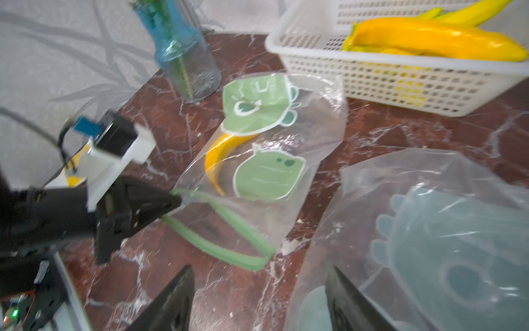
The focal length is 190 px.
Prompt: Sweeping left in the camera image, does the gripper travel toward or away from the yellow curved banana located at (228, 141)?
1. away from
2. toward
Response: 2.

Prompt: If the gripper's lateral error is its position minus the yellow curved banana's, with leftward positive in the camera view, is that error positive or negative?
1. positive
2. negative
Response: 2.

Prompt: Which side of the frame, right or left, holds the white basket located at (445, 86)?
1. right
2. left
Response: 1.

